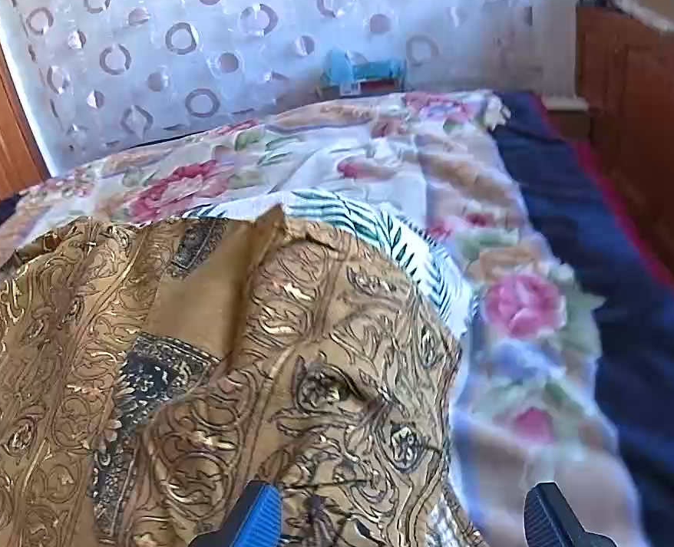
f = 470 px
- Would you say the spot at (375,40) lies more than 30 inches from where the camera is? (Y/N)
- Y
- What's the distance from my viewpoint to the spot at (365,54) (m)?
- around 1.761 meters
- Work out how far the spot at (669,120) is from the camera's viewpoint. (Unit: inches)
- around 44.4 inches
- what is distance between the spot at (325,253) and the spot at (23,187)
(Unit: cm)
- around 232.4 centimeters
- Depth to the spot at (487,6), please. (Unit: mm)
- around 1595 millimeters
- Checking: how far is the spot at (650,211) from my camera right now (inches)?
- around 52.2 inches
